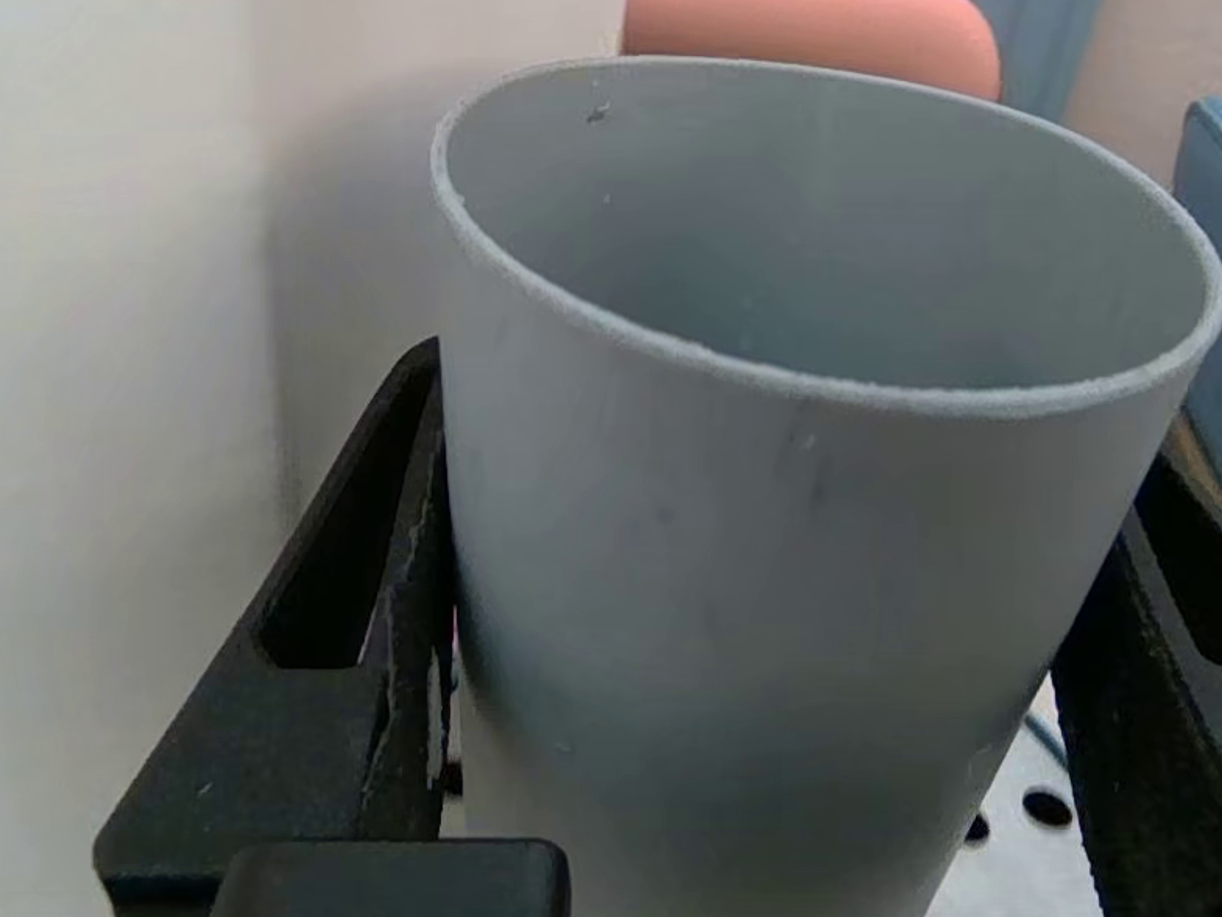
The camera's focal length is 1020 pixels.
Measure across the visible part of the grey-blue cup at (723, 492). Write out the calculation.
Actual size ≈ 6.0 cm
Endpoints: (450, 491), (1131, 495)
Size in pixels = √((1131 - 450)² + (495 - 491)²) = 681 px
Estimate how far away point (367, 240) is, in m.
0.12
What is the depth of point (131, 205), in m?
0.10
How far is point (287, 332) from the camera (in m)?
0.12
